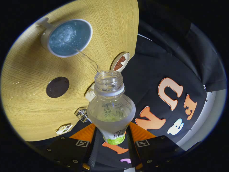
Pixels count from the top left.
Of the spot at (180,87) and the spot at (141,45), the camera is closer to the spot at (180,87).
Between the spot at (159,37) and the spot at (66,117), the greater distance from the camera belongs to the spot at (159,37).
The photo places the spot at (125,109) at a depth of 86mm.
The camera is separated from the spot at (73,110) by 476mm.
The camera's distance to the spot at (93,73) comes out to 383mm.
